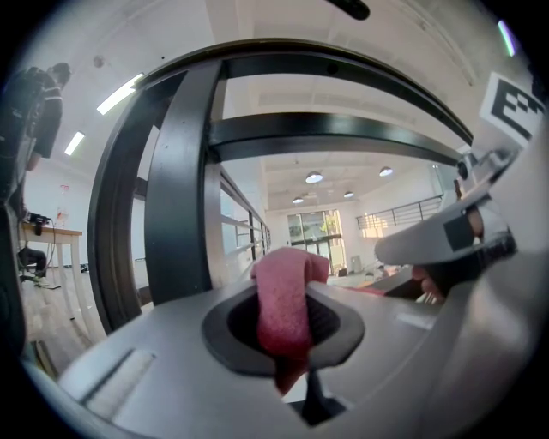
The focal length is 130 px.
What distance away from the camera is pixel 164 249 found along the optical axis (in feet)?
0.260

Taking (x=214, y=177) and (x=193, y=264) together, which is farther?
(x=214, y=177)

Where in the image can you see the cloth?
(282, 300)

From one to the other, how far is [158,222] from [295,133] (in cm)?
13.9

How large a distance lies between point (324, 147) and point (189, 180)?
13.6cm

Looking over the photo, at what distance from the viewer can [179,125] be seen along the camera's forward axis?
0.307 feet

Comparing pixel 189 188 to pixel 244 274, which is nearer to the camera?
pixel 189 188

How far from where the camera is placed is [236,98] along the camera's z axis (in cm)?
107.0

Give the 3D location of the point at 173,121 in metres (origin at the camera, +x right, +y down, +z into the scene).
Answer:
(-0.105, -0.096, 0.094)

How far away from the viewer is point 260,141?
0.110 m

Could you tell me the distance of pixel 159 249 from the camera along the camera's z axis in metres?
0.079

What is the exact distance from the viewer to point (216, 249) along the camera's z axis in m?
0.104

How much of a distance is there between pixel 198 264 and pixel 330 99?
10.747 ft

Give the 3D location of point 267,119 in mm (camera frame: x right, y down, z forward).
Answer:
(-9, -89, 105)

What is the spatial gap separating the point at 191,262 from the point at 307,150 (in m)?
0.152

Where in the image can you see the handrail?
(343,129)

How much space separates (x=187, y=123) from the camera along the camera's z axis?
3.73 inches

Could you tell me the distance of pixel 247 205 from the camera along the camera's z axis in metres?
1.124

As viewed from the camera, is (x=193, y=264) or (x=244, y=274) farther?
(x=244, y=274)
